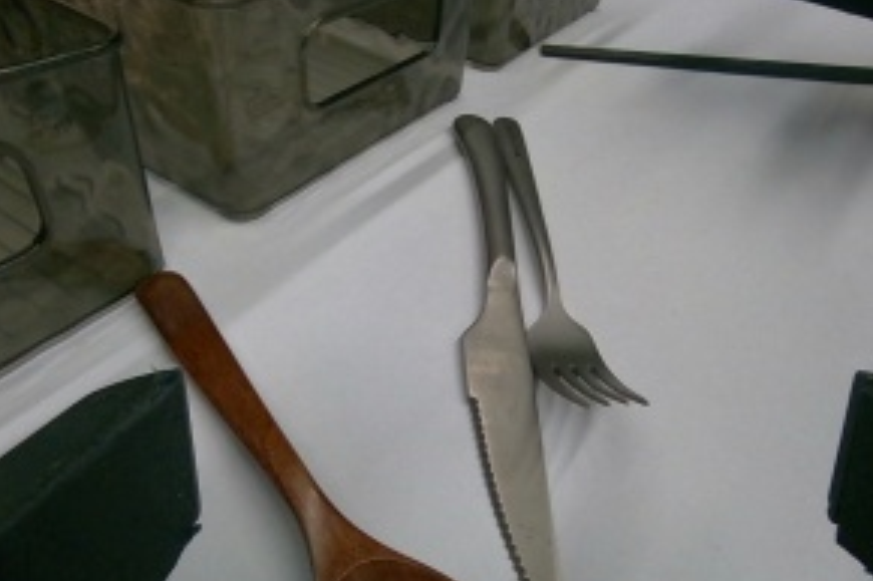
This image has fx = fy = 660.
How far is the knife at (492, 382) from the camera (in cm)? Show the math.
Actual size ≈ 2.0 cm
Endpoints: (469, 386), (535, 377)
Apparent size = sqrt((535 - 469)^2 + (386 - 377)^2) = 67 px
Depth = focal length * actual size / apparent size = 660 * 2.0 / 67 = 19.7 cm
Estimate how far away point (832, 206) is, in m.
0.300
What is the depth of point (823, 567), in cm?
17.3
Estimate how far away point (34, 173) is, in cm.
16.3
